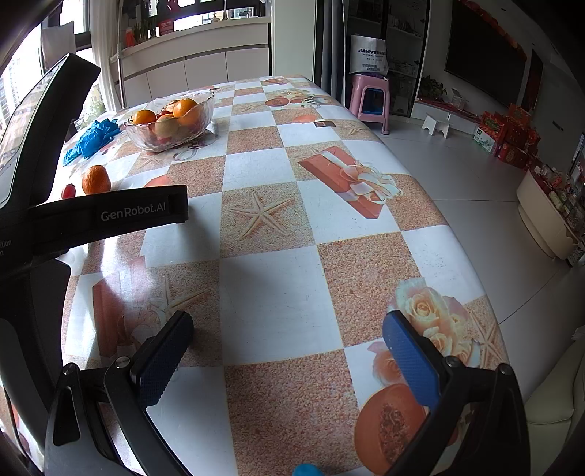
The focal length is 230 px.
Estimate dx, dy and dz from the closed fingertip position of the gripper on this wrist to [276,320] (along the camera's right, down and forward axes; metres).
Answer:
(-0.007, 0.000, -0.017)

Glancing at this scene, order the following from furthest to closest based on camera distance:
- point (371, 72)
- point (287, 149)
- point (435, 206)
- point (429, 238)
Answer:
point (371, 72), point (287, 149), point (435, 206), point (429, 238)

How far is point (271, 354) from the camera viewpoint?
0.333ft

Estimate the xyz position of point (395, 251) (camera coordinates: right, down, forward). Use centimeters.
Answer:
(7.1, 0.1, 13.5)

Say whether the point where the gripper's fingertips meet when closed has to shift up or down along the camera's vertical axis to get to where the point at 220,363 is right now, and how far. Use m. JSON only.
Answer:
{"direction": "down", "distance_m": 0.020}

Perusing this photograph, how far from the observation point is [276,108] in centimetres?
29.7

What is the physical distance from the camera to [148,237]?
0.487ft

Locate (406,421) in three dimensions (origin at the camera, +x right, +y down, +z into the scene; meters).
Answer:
(0.058, 0.083, 0.074)

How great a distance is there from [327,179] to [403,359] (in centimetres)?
14.7

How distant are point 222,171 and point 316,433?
0.685 feet

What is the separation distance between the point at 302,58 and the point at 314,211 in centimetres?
145.2

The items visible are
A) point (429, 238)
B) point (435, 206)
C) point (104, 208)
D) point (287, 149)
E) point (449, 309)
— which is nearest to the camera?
point (104, 208)

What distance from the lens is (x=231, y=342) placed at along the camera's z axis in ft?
0.35

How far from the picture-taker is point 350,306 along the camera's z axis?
0.12 metres

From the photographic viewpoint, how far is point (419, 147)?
4.616 ft

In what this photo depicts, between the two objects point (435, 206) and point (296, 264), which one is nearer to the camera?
point (296, 264)

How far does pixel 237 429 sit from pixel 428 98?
2.64 m

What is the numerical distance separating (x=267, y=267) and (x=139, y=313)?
0.09 m

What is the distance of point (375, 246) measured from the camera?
0.453ft

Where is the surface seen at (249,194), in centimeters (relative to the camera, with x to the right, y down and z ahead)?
(-2.9, -4.3, 17.1)

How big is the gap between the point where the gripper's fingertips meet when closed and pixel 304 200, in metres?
0.08

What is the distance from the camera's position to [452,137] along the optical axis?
1717mm

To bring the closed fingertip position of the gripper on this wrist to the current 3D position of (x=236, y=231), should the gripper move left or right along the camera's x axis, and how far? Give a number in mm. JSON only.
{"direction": "left", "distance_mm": 36}

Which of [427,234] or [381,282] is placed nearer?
[381,282]

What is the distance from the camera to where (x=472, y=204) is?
3.399 feet

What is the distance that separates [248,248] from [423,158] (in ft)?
5.47

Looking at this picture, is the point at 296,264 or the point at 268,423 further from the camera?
the point at 296,264
